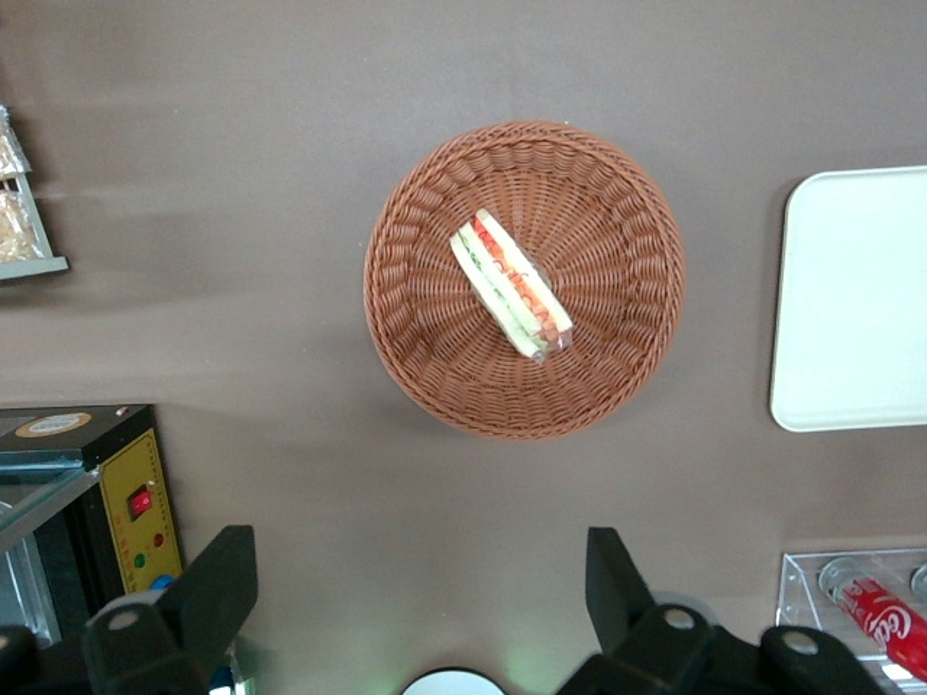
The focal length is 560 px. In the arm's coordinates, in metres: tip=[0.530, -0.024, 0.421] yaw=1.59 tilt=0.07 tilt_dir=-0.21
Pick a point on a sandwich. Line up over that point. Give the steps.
Sandwich: pixel (512, 284)
Going straight down, the gripper lands at: (458, 313)
Error right in the image ≈ 0.048 m
Error up in the image ≈ 0.036 m
Image right, in the arm's axes = (cos(yaw), sin(yaw)) = (cos(1.59), sin(1.59)) = (-0.019, 1.000)
Image up, in the arm's axes = (-sin(yaw), cos(yaw)) = (-1.000, -0.019)
Move = error right · image right + error up · image up = 0.048 · (-0.019, 1.000) + 0.036 · (-1.000, -0.019) = (-0.037, 0.047) m
Target = tip + move = (0.530, -0.024) + (-0.037, 0.047) = (0.493, 0.023) m
Distance to move = √((-0.037)² + 0.047²) = 0.060 m
Already lined up (within 0.02 m)? 0.060 ≥ 0.02, so no
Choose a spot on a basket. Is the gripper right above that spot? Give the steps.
Basket: pixel (435, 362)
Going straight down, the gripper lands at: (458, 313)
Error right in the image ≈ -0.024 m
Error up in the image ≈ -0.051 m
Image right, in the arm's axes = (cos(yaw), sin(yaw)) = (cos(1.59), sin(1.59)) = (-0.019, 1.000)
Image up, in the arm's axes = (-sin(yaw), cos(yaw)) = (-1.000, -0.019)
Move = error right · image right + error up · image up = -0.024 · (-0.019, 1.000) + (-0.051) · (-1.000, -0.019) = (0.051, -0.023) m
Target = tip + move = (0.530, -0.024) + (0.051, -0.023) = (0.581, -0.047) m
Distance to move = √(0.051² + (-0.023)²) = 0.056 m
Lined up (within 0.02 m)? 0.056 ≥ 0.02, so no
